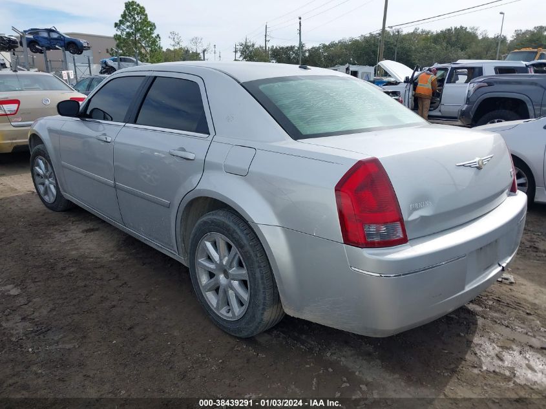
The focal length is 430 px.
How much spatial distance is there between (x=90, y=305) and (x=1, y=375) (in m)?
0.76

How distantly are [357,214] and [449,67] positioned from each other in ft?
39.0

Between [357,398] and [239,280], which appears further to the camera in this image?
[239,280]

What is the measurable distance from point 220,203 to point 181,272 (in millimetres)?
1115

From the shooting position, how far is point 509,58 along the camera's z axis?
1812 cm

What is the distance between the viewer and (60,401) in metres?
2.11

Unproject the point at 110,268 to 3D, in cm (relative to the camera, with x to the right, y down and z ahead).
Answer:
(-136, 54, 356)

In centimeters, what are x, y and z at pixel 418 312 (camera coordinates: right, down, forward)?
(68, 50, 198)

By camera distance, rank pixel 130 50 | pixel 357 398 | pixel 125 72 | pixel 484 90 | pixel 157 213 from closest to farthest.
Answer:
pixel 357 398 < pixel 157 213 < pixel 125 72 < pixel 484 90 < pixel 130 50

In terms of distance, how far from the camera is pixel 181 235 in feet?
9.37

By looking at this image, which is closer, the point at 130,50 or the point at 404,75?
the point at 404,75

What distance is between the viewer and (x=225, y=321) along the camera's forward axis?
262cm

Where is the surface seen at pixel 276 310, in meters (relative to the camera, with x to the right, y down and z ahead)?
(0.02, 0.59, 2.38)

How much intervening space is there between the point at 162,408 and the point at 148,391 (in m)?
0.15

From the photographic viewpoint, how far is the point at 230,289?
2.55 meters

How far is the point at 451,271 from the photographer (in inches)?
79.6

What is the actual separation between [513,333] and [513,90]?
232 inches

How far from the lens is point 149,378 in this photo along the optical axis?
2.26 m

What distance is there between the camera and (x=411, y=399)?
2082 mm

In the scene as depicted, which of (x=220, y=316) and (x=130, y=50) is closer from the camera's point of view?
(x=220, y=316)

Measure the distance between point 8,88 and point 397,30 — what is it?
6315cm

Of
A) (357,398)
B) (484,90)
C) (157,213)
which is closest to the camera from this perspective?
(357,398)

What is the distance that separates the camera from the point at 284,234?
212 cm
